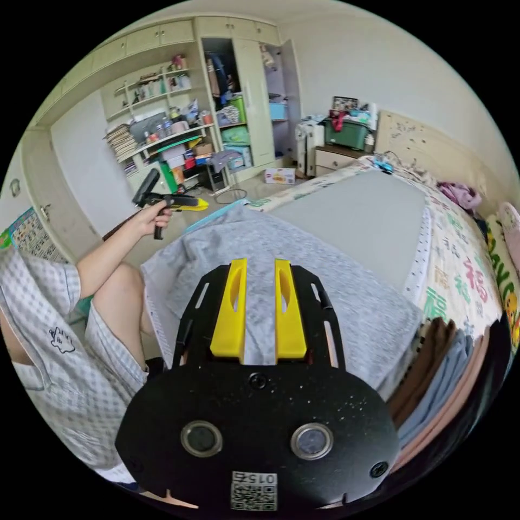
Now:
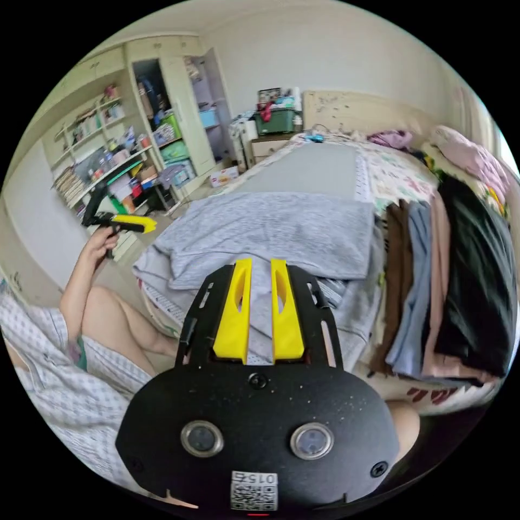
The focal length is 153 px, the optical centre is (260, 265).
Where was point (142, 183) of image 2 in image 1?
[196, 158]
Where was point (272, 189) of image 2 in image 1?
[320, 231]
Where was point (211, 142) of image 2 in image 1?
[275, 136]
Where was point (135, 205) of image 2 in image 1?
[184, 176]
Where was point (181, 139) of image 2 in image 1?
[245, 125]
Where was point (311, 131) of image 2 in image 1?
[381, 157]
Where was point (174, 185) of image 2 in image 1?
[228, 169]
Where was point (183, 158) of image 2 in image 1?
[243, 144]
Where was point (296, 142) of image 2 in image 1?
[362, 165]
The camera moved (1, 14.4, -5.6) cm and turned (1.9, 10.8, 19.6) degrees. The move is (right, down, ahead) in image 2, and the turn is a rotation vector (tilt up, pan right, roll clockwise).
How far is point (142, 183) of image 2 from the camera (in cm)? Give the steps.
In image 1: (196, 158)
Lens distortion: too large to triangulate
Depth by eye ≈ 150.7 cm
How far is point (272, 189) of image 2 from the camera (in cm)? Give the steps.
In image 1: (320, 231)
Lens distortion: too large to triangulate
Depth by eye ≈ 49.9 cm
